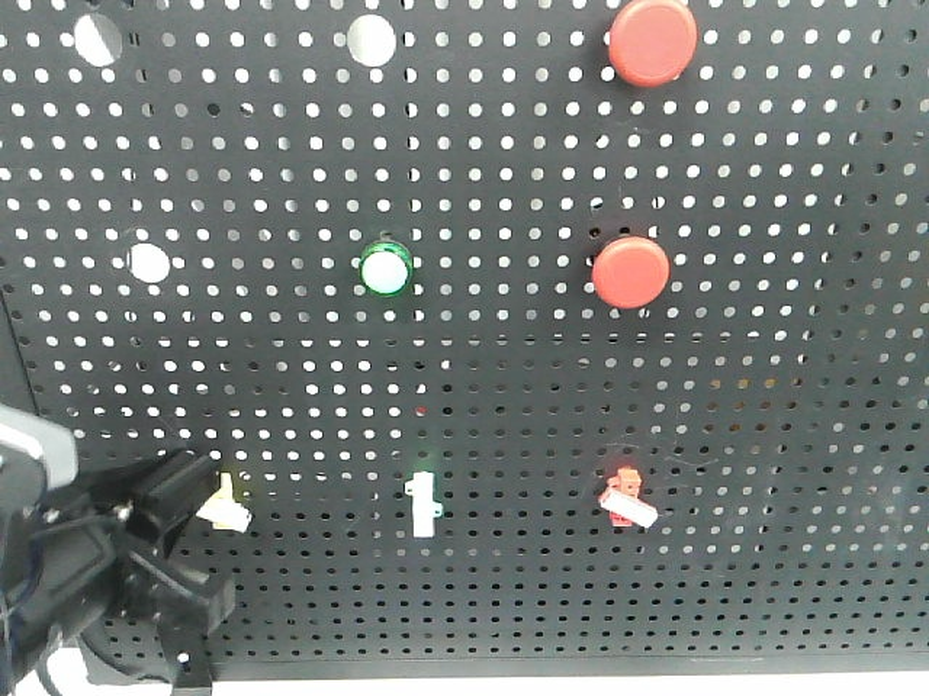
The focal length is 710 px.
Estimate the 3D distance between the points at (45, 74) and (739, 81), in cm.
33.3
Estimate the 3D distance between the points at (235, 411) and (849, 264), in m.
0.358
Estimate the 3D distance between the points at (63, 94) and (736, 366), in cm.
38.5
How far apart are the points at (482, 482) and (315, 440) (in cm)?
10.7
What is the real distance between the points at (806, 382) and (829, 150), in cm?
13.8
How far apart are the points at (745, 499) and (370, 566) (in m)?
0.250
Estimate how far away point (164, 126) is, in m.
0.353
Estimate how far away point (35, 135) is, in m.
0.352
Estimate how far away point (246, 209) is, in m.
0.369
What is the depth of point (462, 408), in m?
0.425
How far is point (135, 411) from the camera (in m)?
0.428
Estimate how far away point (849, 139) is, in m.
0.361
